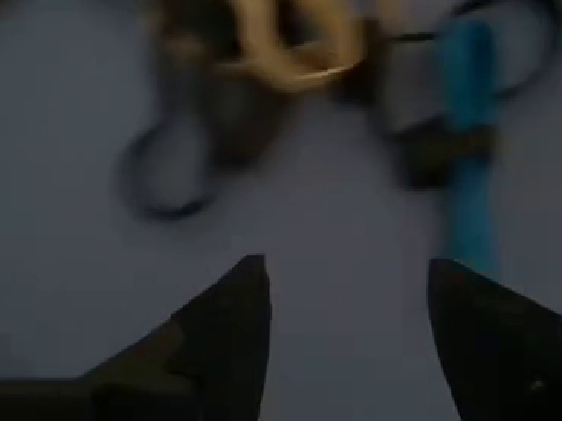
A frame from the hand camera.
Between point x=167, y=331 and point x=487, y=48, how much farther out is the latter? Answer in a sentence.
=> Point x=487, y=48 sits 190mm further back.
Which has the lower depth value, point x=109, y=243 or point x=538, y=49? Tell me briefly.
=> Point x=109, y=243.
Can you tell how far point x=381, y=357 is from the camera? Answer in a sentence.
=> Point x=381, y=357 sits about 240mm away.
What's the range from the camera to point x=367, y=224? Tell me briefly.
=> Estimated at 255mm.
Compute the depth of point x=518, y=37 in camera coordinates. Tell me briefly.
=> Close to 286mm.
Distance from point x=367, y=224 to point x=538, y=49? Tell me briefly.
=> About 154mm.
